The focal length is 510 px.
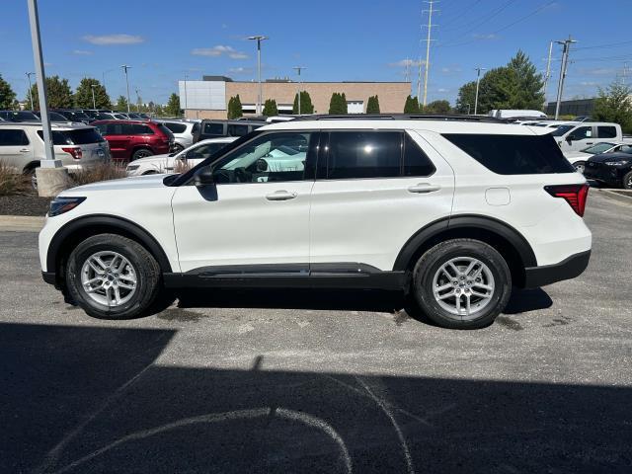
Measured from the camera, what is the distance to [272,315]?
4891mm

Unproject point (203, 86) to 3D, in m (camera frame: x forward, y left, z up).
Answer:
(78.00, 17.20, 23.11)

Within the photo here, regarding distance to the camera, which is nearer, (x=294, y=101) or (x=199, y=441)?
(x=199, y=441)

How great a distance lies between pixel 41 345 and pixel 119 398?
129cm

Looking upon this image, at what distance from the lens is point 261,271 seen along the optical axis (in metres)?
4.49

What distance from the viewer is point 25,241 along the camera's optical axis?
26.0ft

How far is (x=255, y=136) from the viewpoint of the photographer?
4.58 m

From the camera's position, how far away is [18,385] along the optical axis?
11.6 feet

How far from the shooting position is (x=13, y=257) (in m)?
6.98

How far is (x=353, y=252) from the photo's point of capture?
448 centimetres

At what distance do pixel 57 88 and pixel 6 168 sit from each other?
6203cm

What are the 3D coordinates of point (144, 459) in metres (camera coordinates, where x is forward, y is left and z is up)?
(2.75, 0.93, -1.21)

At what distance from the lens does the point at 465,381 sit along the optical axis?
361cm

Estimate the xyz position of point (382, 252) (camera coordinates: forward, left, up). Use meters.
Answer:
(4.47, -0.59, -0.13)

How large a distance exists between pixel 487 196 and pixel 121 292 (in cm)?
343

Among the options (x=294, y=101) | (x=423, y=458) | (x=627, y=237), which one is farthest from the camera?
(x=294, y=101)

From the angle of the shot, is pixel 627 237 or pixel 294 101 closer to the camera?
pixel 627 237

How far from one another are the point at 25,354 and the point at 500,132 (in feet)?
14.4

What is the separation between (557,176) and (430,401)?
2.33 m

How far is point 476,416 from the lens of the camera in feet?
10.5

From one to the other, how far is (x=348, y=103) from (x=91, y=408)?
3028 inches

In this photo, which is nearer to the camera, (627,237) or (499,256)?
(499,256)

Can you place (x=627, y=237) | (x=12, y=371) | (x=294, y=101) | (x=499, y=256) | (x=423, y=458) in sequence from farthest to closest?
(x=294, y=101) > (x=627, y=237) > (x=499, y=256) > (x=12, y=371) > (x=423, y=458)
